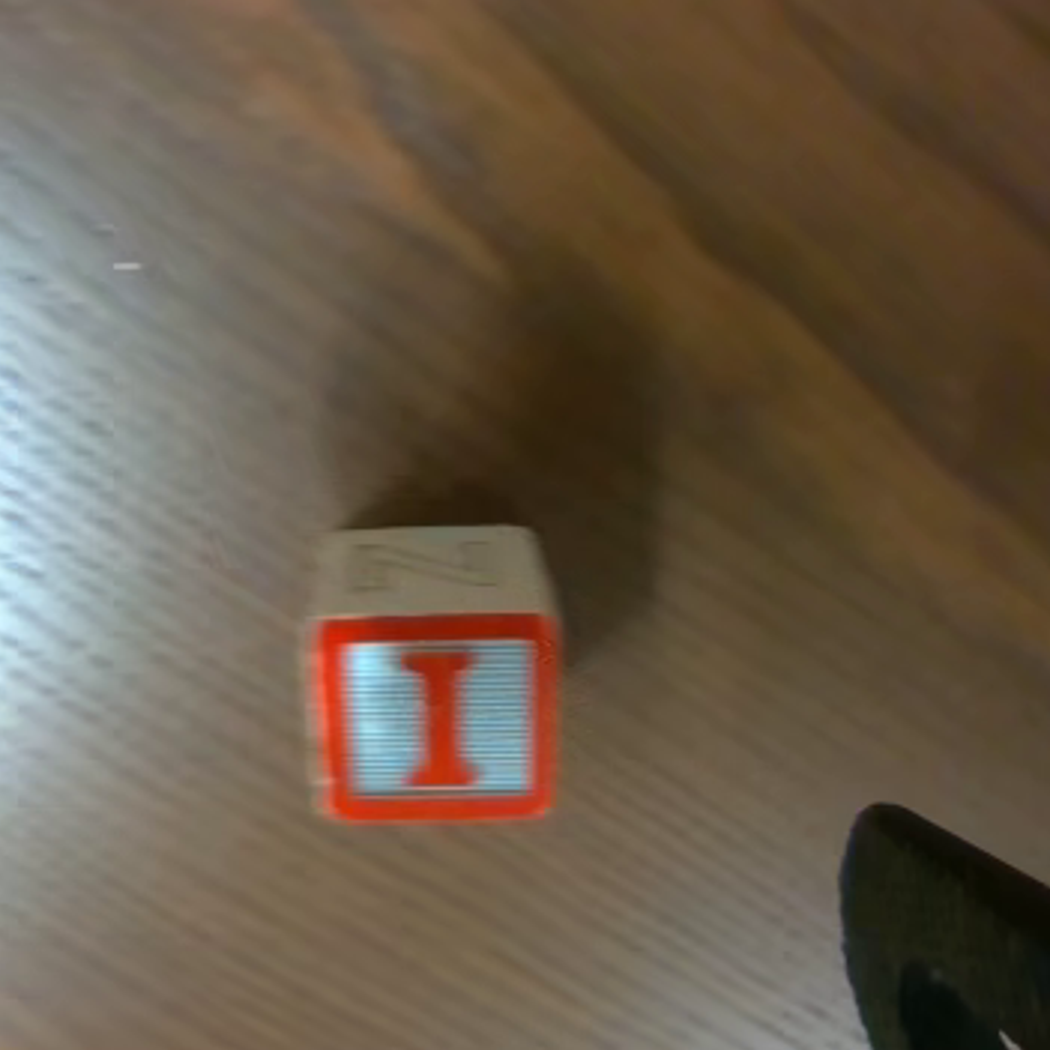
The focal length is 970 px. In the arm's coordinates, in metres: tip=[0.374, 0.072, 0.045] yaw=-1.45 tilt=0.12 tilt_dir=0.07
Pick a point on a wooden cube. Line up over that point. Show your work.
Wooden cube: at (432, 620)
Going straight down, the gripper lands at: (390, 737)
Gap right in the picture ≈ 0.005 m
Gap up in the picture ≈ 0.017 m
Picture right, in the arm's axes = (cos(yaw), sin(yaw)) = (cos(-1.45), sin(-1.45)) = (0.121, -0.993)
Picture up, in the arm's axes = (-sin(yaw), cos(yaw)) = (0.993, 0.121)
Move = gap right × picture right + gap up × picture up = 0.005 × (0.121, -0.993) + 0.017 × (0.993, 0.121) = (0.017, -0.003) m
Goal = tip + move = (0.374, 0.072) + (0.017, -0.003) = (0.391, 0.069) m
Length of the move = √(0.017² + (-0.003)²) = 0.017 m
Lined up before the move (within 0.02 m)? 0.017 < 0.02, so yes
